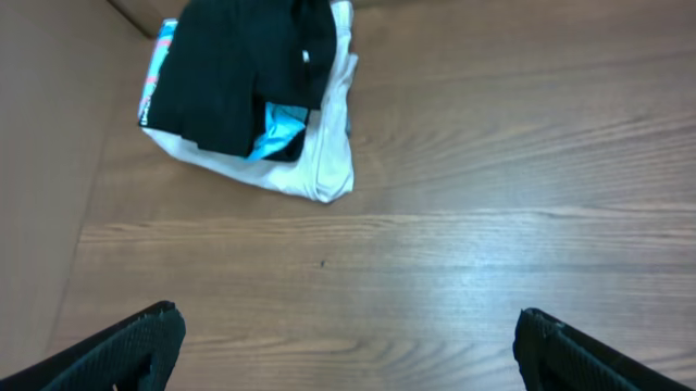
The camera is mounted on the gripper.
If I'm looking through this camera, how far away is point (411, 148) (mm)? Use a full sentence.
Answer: Point (411, 148) lies at roughly 509 mm from the camera.
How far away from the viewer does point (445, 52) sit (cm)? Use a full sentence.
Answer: Point (445, 52) is at a depth of 55.2 cm.
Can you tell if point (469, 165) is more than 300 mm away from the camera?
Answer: Yes
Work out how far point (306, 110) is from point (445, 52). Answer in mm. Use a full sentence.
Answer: The real-world distance between point (306, 110) and point (445, 52) is approximately 253 mm.
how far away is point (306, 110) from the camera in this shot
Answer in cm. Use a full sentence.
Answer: Looking through the camera, point (306, 110) is about 46.1 cm away.
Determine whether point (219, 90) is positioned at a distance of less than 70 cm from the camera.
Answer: Yes
